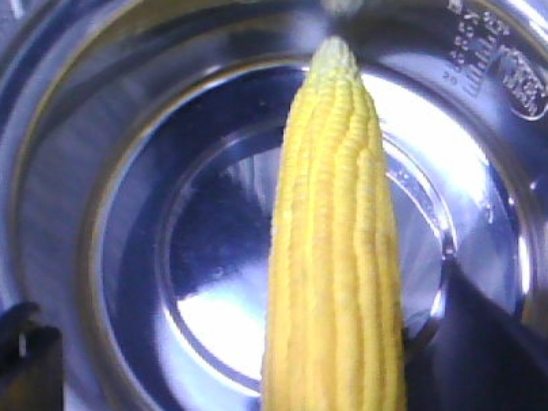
<question>Is the yellow corn at <334, 288> in front of the spot at <368, 25>, as seen from the camera? Return a boolean.</question>
<answer>true</answer>
<question>how about the spot at <10, 46>, is it farther than 40 cm from the camera
Return a boolean.</question>
<answer>false</answer>
<question>Depth to the spot at <463, 86>, please. Use centimetres.</question>
<answer>28.4 cm</answer>
<question>Quick one: depth of the spot at <419, 334>? Use centimetres.</question>
<answer>27.7 cm</answer>
<question>I'm wondering how far the spot at <343, 99> is from the yellow corn at <334, 288>. Use centimetres.</question>
<answer>8.3 cm</answer>
